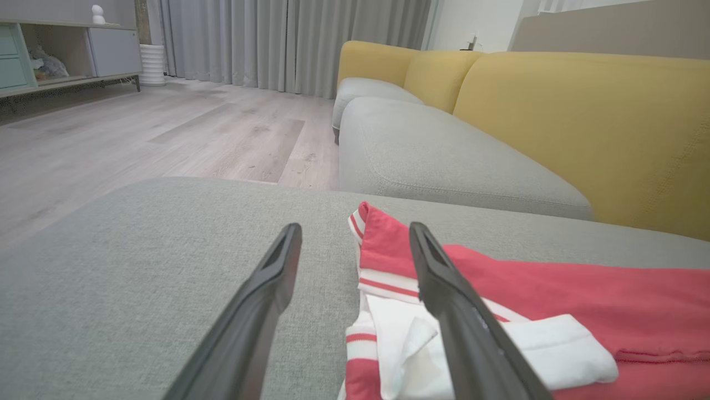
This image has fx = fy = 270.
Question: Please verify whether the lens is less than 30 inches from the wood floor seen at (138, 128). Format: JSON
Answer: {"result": false}

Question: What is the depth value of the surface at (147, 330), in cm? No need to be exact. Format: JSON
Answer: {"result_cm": 16}

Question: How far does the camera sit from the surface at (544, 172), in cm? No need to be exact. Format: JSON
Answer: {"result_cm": 68}

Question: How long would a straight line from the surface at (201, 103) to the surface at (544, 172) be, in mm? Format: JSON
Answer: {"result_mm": 2482}

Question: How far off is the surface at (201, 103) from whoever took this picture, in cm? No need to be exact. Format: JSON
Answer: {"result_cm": 223}

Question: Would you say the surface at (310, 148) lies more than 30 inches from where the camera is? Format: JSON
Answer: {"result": true}

